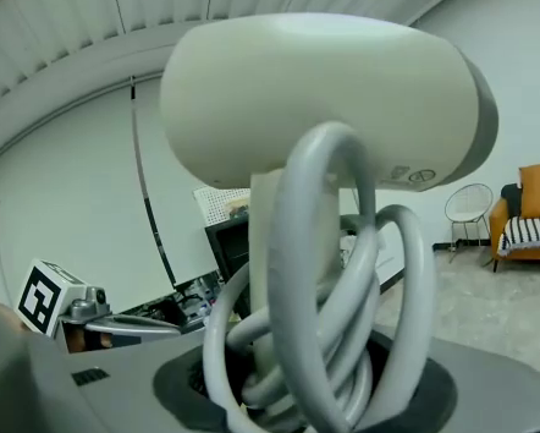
How much extra distance from the camera does pixel (385,269) have compared with pixel (139,207)? -> About 0.22 m further away.
Which is farther away in this picture, pixel (191,267) or pixel (435,209)? -> Pixel (435,209) is farther.
what is distance of pixel (467,278) to the camera -> It's 0.98 m away.
depth of pixel (472,244) -> It's roughly 1.35 m from the lens.
Let me know the depth of pixel (191,248). -> Maybe 1.31 m.
